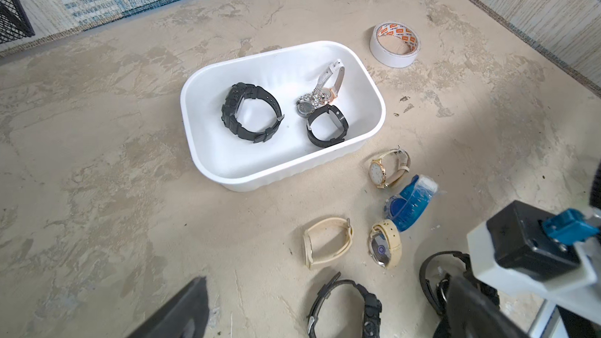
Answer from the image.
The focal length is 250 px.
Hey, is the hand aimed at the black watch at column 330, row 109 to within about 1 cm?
Nope.
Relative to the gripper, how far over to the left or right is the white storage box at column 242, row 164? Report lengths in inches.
4.6 in left, approximately.
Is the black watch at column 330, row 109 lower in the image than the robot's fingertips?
Nope.
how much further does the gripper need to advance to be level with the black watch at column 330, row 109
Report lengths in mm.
Roughly 280 mm ahead of the tips.
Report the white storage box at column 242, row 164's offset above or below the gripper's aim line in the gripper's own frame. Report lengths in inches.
It's 3.1 in down in the gripper's frame.
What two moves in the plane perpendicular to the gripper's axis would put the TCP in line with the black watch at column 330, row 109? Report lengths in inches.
The gripper should go 0.1 in right and 1.1 in down.
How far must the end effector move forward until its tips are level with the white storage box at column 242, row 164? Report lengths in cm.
About 22.2 cm along the axis.
